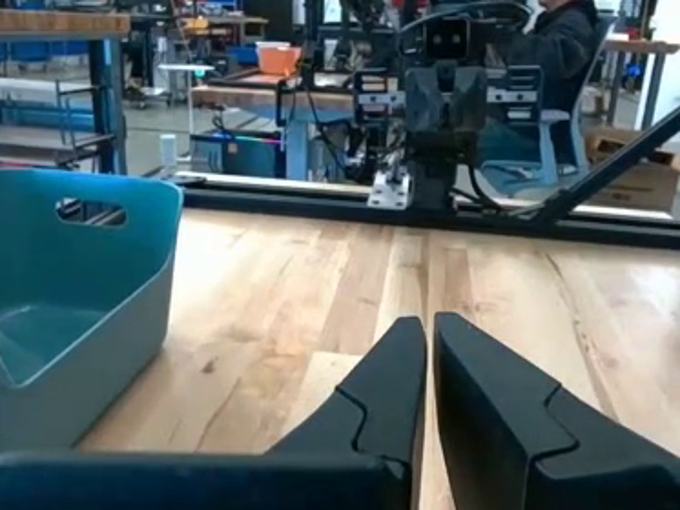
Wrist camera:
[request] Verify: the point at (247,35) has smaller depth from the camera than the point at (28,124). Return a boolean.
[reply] False
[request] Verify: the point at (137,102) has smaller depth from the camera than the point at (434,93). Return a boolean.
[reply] False
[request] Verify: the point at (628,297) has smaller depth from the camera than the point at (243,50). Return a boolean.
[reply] True
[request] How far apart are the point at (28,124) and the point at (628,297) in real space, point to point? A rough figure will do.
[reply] 6 feet.
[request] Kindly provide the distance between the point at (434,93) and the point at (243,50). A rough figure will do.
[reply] 16 feet.
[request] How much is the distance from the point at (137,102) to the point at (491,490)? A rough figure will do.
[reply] 19 feet.
